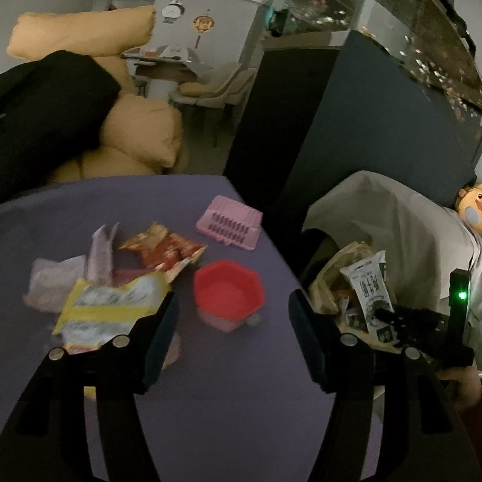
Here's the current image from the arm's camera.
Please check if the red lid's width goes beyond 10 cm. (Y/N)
N
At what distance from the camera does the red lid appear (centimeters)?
21.2 cm
